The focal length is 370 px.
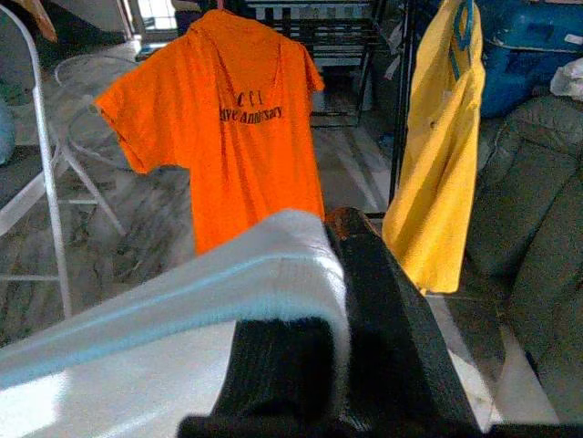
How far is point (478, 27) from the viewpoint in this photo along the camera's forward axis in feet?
1.697

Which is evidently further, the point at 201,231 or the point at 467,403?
the point at 201,231

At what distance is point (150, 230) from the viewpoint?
123.7 cm

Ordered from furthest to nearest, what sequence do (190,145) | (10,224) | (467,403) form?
(10,224), (190,145), (467,403)

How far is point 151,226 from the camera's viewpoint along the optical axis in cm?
125.2

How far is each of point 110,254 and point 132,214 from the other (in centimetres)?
18.5

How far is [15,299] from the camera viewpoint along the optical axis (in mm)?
1012

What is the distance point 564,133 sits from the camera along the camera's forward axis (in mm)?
691

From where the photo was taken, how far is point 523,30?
29.85 inches

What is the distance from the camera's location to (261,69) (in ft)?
2.106

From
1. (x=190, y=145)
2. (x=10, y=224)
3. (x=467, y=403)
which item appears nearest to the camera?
(x=467, y=403)

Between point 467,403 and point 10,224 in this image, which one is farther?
point 10,224

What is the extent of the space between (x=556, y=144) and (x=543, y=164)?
56 millimetres

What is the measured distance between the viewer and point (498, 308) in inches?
38.44

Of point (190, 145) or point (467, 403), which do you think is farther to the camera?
point (190, 145)

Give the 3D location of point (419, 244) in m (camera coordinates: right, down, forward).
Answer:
(0.225, 0.052, 0.636)

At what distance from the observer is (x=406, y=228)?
2.255 ft

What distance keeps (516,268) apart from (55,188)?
3.770 ft

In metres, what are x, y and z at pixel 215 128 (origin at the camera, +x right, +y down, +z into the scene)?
(-0.124, -0.142, 0.600)

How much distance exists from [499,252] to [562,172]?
279mm

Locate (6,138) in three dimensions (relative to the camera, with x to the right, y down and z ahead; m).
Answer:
(-0.656, -0.176, 0.837)

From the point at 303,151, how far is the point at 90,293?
76.6 centimetres

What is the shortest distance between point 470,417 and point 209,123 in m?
0.581
